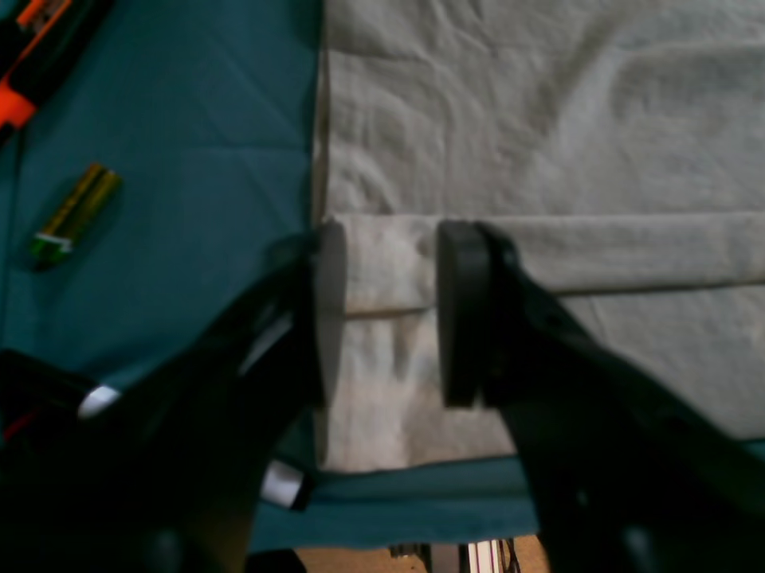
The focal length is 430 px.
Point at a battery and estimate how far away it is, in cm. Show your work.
Pixel: (76, 216)
Opposite edges: (36, 264), (110, 171)
Size in the image = sqrt((110 - 36)^2 + (264 - 171)^2) = 119 px
Real size: about 5.5 cm
Distance = focal length * real size / size in the image = 430 * 5.5 / 119 = 19.9 cm
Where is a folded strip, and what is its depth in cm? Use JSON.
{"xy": [605, 254], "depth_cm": 22.9}
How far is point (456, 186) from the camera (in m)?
0.228
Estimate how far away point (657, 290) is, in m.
0.231
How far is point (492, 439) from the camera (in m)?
0.211
